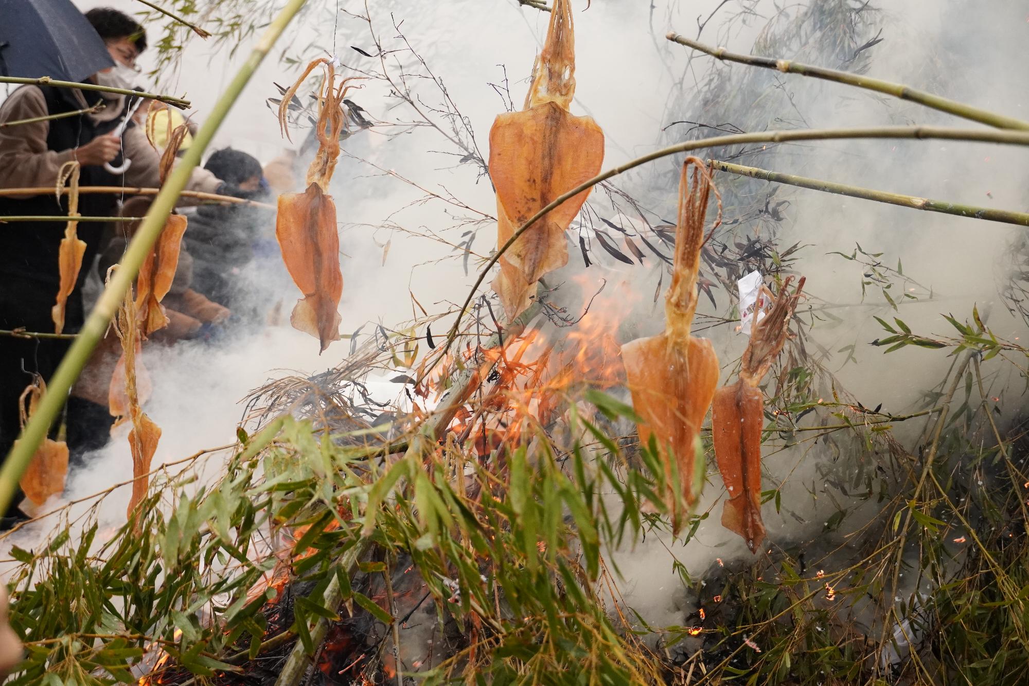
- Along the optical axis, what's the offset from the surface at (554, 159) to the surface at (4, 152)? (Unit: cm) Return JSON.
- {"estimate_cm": 34.2}
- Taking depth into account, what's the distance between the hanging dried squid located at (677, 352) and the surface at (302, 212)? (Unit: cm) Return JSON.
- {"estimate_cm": 57.7}
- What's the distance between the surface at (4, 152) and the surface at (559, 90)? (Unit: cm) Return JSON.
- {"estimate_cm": 94.3}
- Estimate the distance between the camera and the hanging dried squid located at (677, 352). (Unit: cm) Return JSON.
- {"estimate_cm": 94.4}
